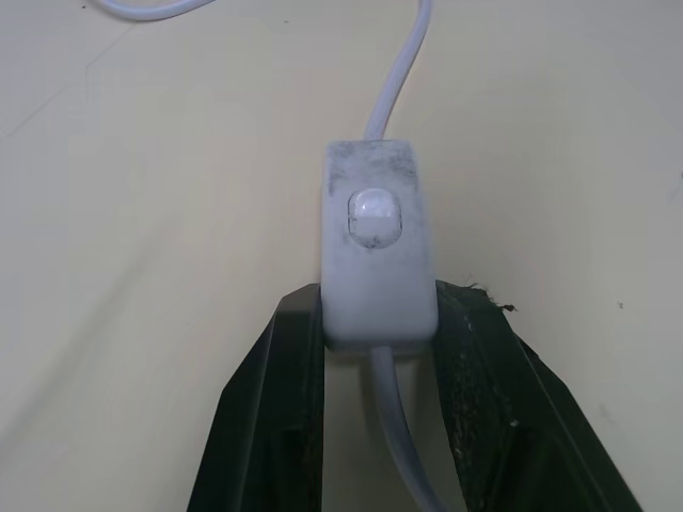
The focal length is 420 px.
Is a small white switch in the frame? Reply YES or NO.
YES.

